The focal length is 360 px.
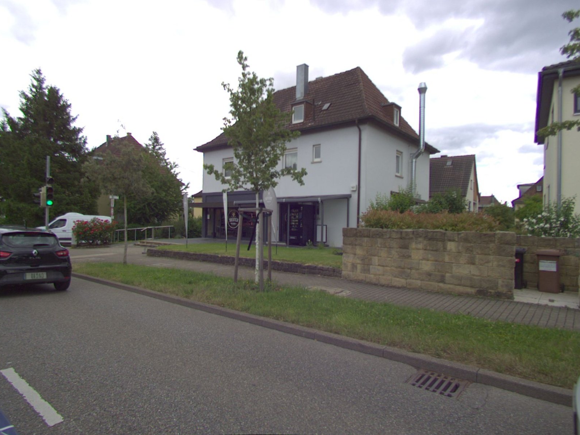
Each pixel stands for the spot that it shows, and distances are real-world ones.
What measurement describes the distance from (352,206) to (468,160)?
99.3 ft

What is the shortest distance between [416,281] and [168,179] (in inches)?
1252

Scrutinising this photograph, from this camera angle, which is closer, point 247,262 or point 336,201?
point 247,262

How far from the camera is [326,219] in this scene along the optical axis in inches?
767

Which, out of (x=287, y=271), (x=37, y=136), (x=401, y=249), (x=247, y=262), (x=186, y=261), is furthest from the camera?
(x=37, y=136)

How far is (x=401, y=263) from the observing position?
28.7ft

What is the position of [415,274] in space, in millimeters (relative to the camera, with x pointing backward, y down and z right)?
(-8538, 1283, 2875)

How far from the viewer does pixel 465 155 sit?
142 ft

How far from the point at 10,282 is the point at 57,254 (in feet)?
3.28

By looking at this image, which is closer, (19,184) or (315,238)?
(315,238)

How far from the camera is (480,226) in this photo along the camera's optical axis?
8.23 meters

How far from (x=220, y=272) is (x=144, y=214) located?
28.7m

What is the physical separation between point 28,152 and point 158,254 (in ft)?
70.9

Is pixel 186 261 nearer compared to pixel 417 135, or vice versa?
pixel 186 261

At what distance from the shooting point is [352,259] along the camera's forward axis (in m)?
11.4

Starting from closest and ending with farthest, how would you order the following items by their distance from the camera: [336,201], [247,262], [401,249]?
[401,249], [247,262], [336,201]

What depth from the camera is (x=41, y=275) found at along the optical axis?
23.8 feet

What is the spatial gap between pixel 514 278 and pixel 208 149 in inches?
835

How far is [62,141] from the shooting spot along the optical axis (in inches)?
1183

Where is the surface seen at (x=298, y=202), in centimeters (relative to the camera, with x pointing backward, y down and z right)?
(-1700, -69, 36)

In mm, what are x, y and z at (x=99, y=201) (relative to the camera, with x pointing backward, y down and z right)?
(-37397, -1628, -20429)

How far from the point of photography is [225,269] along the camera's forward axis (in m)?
11.6

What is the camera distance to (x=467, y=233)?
7.93 meters
